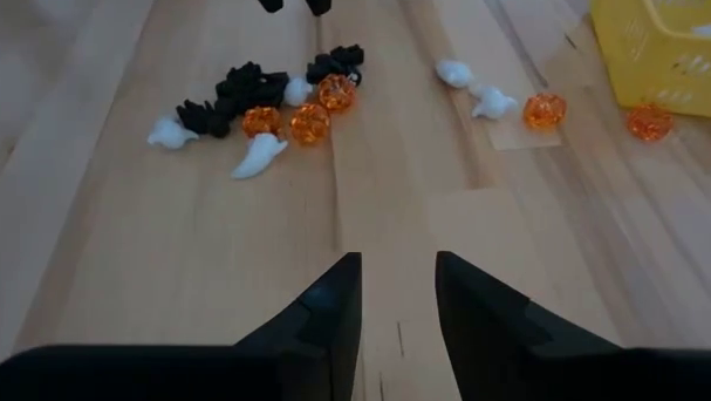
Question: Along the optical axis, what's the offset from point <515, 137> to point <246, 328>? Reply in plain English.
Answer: That's about -2.5 inches.

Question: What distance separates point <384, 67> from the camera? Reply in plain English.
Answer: 10.3 inches from the camera.

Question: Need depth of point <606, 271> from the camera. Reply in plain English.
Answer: Estimated at 6.8 inches.

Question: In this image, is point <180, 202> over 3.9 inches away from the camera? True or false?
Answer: true

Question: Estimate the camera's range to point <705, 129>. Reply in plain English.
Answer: I'd estimate 8.9 inches.

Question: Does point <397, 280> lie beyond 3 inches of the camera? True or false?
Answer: true

